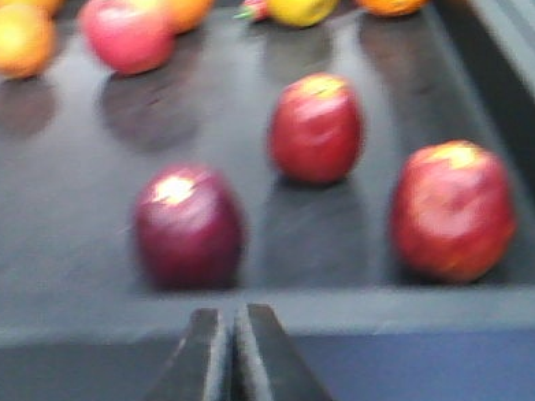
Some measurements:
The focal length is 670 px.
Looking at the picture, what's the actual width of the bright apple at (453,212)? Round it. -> 3 inches
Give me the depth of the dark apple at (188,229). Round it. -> 16 inches
